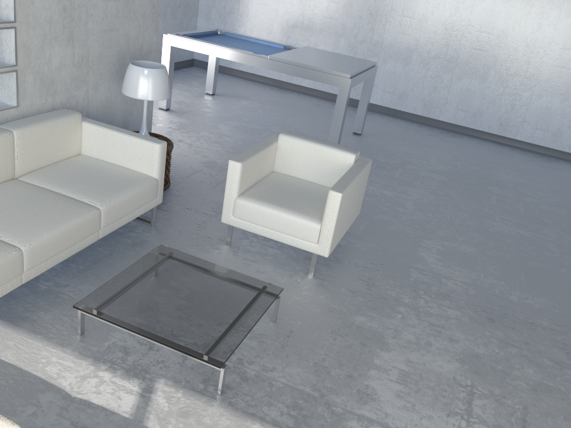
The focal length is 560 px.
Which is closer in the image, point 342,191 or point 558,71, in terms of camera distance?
point 342,191

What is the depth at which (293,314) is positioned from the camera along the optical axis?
314cm

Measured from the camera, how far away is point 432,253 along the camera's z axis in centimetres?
412

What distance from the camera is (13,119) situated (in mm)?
3443

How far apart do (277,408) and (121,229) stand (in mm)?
1753

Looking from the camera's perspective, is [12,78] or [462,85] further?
[462,85]

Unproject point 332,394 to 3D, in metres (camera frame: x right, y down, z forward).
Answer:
(0.22, 0.84, 2.62)

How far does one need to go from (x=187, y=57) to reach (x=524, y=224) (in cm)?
551

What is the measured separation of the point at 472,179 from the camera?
5836mm

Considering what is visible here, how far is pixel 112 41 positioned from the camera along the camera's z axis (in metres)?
4.09

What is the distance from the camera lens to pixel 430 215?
4.75 meters

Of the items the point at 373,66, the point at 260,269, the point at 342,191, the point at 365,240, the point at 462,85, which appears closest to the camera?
the point at 342,191

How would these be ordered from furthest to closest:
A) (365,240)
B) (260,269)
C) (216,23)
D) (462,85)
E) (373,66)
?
(216,23) → (462,85) → (373,66) → (365,240) → (260,269)

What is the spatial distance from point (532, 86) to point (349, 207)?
4.51 metres

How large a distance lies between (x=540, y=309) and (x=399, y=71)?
4609 mm

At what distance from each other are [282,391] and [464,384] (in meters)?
0.96

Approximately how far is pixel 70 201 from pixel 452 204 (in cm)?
335

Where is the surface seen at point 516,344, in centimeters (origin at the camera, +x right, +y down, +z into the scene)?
(133, 75, 323)

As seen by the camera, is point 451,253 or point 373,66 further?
point 373,66

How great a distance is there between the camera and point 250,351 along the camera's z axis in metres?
2.80

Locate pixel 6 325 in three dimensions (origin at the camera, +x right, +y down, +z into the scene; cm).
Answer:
(-133, 53, 268)

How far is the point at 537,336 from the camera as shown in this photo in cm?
335

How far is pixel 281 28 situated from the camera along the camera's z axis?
787cm
